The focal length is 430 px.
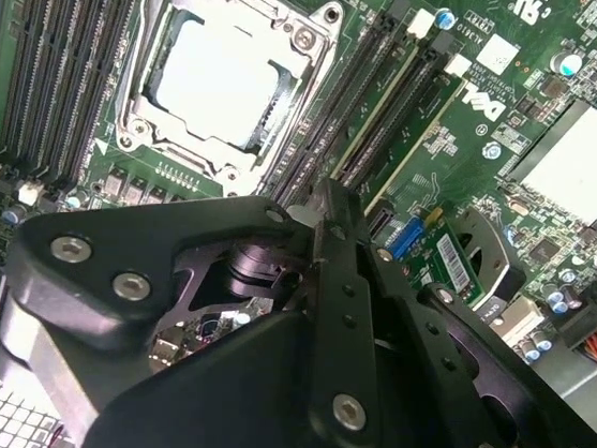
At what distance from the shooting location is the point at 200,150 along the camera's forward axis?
0.641 feet

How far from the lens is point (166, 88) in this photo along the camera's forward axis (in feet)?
0.59

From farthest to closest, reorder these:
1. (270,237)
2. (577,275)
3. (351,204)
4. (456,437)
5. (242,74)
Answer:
1. (577,275)
2. (242,74)
3. (351,204)
4. (270,237)
5. (456,437)

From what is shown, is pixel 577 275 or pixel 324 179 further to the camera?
pixel 577 275

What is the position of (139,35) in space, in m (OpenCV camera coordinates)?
(-0.065, -0.077, 0.174)

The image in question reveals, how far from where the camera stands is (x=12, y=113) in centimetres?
19.4

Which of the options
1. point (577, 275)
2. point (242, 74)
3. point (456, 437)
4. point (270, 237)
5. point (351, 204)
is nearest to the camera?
point (456, 437)

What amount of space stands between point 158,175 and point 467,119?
147 millimetres

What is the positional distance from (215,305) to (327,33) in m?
0.12

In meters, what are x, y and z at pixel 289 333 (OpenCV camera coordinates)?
(-0.002, 0.022, 0.084)

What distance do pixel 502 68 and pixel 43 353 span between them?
18.5cm

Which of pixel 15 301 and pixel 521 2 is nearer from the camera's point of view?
pixel 15 301

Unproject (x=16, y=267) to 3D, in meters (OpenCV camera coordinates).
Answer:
(-0.047, 0.007, 0.070)

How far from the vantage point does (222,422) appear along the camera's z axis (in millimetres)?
62

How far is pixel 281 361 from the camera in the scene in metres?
0.08

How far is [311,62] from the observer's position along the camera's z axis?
0.17m

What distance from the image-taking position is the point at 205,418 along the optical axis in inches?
2.41

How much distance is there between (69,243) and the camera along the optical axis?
7.5 cm

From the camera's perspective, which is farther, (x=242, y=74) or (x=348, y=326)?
(x=242, y=74)

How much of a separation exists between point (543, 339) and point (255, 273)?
0.20 meters

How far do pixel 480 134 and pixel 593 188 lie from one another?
5.7 centimetres

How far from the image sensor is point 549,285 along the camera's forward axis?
22.7 cm

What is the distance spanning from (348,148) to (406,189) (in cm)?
3.6
